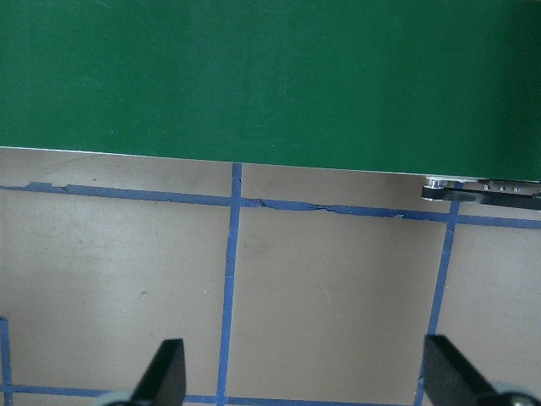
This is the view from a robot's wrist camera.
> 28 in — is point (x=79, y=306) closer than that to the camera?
Yes.
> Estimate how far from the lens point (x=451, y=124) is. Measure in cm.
33.8 cm.
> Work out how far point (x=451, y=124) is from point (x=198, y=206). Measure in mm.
257 mm.
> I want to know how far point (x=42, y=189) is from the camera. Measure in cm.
40.8 cm.
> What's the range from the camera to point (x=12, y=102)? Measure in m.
0.320 m.
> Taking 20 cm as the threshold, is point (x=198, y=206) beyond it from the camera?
Yes.
